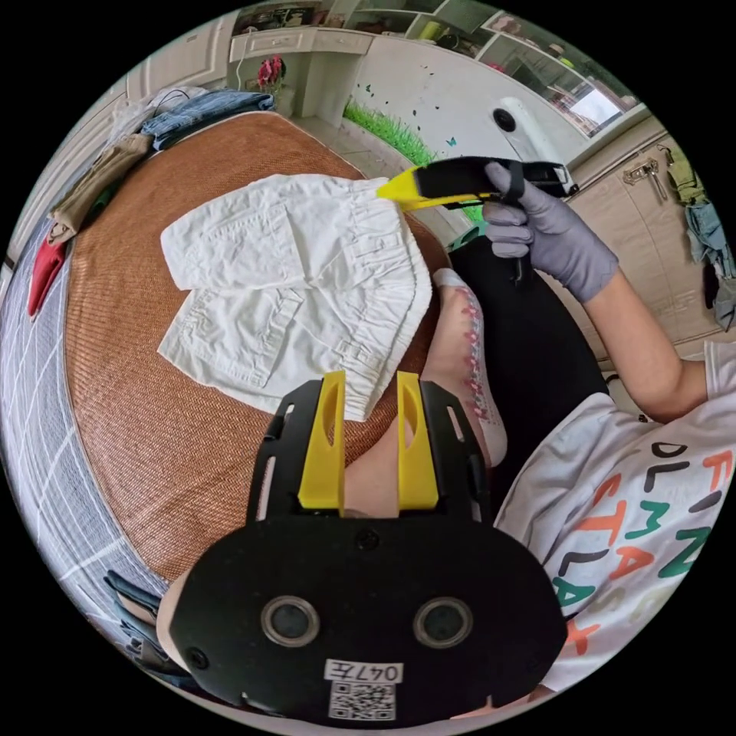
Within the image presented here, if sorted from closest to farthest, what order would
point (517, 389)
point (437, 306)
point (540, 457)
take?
point (540, 457) → point (517, 389) → point (437, 306)

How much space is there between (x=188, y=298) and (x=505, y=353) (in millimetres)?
597

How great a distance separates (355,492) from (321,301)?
29.8 centimetres

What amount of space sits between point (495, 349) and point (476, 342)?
6.5 cm

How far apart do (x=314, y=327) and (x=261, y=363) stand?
100 mm

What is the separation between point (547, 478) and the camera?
0.237 meters

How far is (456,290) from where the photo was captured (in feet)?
1.145

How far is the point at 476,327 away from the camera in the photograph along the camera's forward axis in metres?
0.336

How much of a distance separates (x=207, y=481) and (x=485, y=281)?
660mm

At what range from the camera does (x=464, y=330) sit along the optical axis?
33.7 cm

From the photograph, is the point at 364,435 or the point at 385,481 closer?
the point at 385,481

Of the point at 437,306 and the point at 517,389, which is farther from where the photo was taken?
the point at 437,306

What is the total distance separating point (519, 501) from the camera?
0.803 feet

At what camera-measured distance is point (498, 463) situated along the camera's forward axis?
1.031ft

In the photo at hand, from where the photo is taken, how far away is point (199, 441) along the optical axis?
28.5 centimetres

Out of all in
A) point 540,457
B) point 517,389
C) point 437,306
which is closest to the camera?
point 540,457

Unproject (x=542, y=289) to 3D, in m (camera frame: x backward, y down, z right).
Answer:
(-0.357, -0.186, 0.373)

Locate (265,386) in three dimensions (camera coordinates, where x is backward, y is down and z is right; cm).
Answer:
(-30.7, 1.6, -16.0)

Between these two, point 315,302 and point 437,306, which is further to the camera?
point 437,306

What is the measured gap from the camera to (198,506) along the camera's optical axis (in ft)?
0.853

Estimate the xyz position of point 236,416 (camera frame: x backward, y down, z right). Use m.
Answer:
(-0.308, 0.067, -0.217)

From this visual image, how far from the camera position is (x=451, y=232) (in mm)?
1562

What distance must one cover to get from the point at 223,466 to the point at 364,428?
24.6 cm
